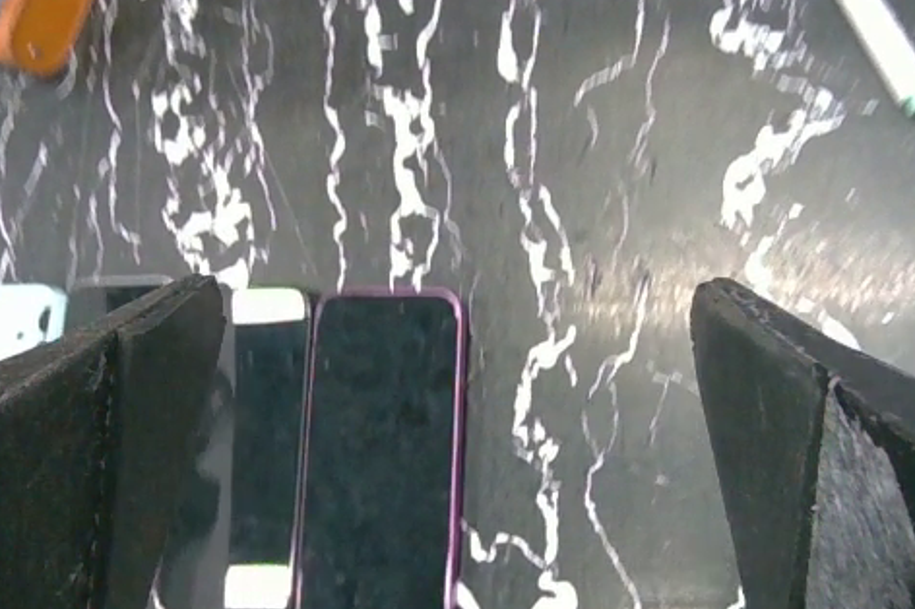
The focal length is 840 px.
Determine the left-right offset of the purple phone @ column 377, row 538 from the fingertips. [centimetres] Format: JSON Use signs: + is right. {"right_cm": -4.2}
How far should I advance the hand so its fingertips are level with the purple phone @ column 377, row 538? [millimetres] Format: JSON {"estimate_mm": 35}
